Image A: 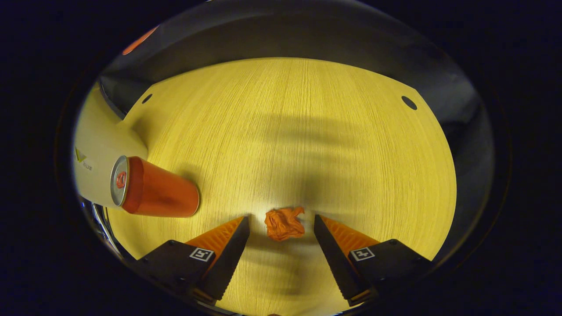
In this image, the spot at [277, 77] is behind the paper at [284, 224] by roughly 11cm.
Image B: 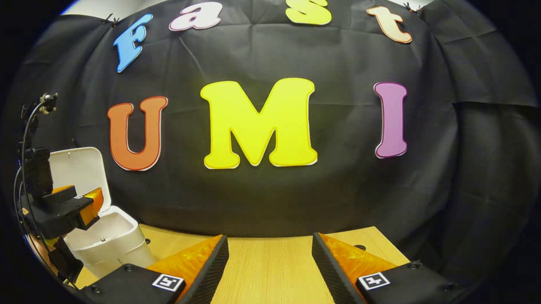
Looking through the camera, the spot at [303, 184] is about 61cm away.
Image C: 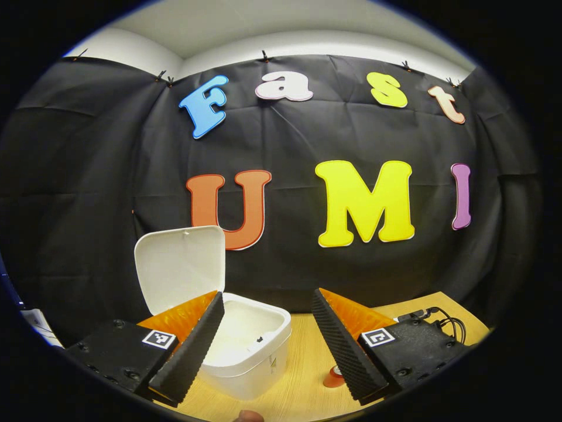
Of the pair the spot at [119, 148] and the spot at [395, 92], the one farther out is the spot at [395, 92].
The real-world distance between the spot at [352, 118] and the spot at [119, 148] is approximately 99cm.
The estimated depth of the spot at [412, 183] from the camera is 58cm.
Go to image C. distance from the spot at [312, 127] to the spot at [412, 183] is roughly 45cm
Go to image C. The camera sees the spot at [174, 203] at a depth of 62cm.
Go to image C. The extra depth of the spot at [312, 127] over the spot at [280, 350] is 39cm.
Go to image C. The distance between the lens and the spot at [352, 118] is 64cm.
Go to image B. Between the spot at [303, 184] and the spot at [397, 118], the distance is 48cm.
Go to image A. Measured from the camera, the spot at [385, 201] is 15cm away.
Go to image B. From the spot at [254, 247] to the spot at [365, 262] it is 62cm.
